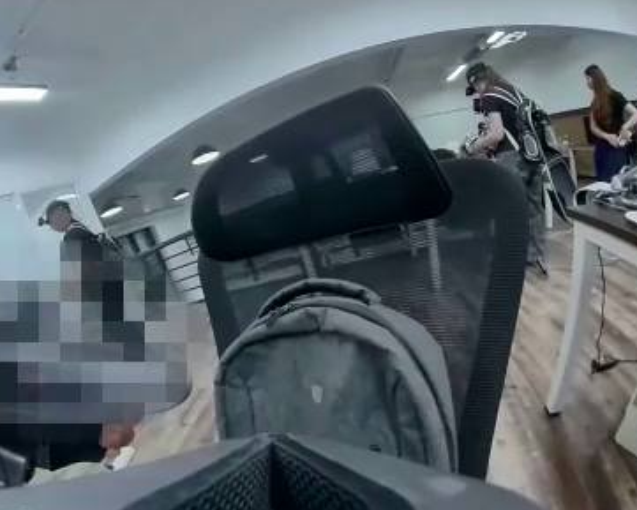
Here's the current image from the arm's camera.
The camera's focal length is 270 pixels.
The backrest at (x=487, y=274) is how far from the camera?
Its depth is about 313 millimeters.
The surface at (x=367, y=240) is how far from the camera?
Its depth is about 376 millimeters.
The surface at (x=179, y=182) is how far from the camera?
Its depth is about 5749 millimeters.
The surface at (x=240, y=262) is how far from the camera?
Its depth is about 455 millimeters.
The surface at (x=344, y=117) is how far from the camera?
Its depth is about 326 millimeters.
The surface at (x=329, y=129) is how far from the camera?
Its depth is about 339 millimeters.
